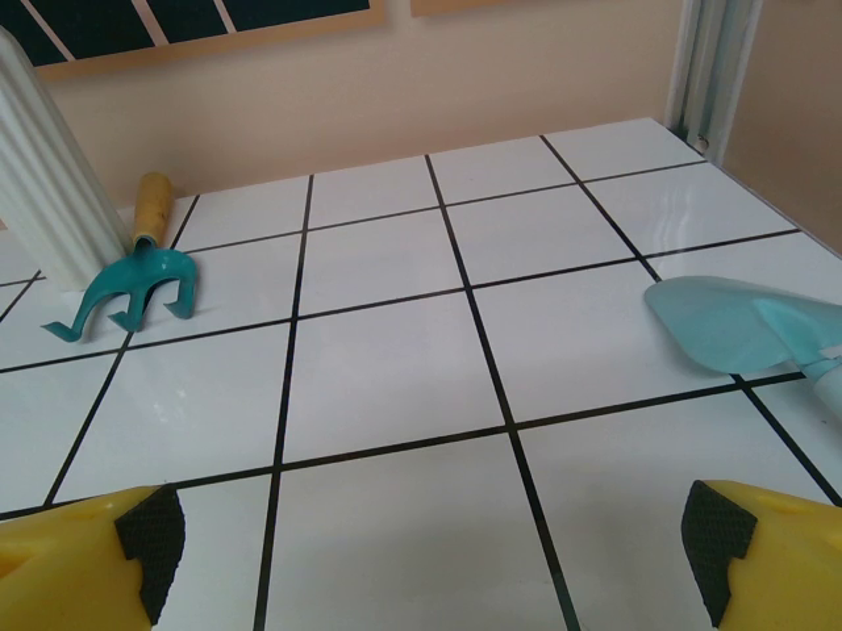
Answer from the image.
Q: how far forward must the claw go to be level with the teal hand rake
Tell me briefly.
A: Around 9.6in forward.
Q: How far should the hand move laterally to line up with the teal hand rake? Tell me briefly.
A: 7.7in to the left.
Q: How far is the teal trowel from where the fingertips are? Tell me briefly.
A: Approximately 7.1in.
